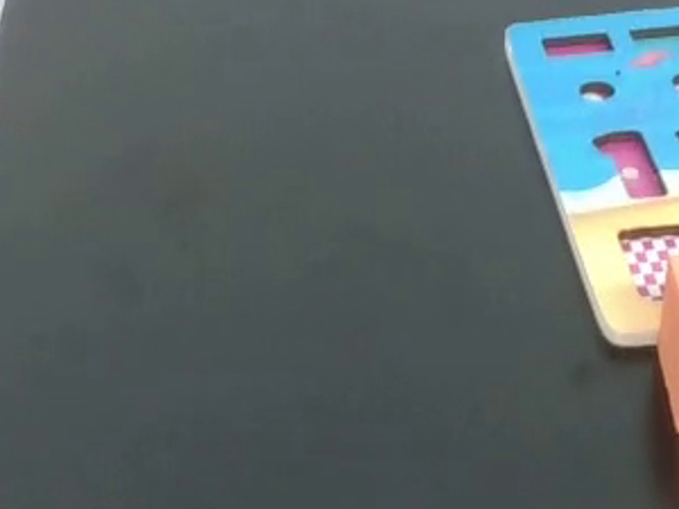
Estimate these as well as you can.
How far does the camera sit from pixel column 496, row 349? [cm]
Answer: 39.5 cm
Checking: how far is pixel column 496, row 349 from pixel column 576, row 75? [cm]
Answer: 15.1 cm
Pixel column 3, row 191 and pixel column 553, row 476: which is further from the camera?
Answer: pixel column 3, row 191
